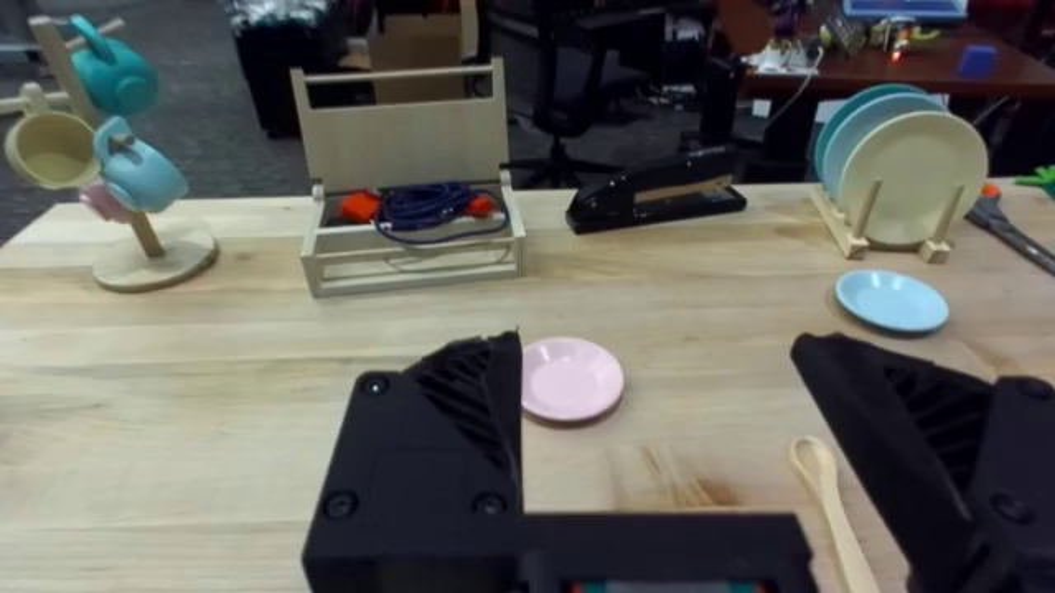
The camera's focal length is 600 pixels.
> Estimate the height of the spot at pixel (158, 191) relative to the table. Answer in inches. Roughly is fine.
3
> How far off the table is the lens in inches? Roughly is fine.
12
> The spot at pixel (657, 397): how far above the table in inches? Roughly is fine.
0
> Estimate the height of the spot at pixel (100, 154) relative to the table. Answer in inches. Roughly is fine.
5
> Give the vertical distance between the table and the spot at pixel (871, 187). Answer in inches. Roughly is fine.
3
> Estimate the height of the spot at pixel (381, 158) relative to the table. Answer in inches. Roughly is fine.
3
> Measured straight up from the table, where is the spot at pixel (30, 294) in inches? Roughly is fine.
0
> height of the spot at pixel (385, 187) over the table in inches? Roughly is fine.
2
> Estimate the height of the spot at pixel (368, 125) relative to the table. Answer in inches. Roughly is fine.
4
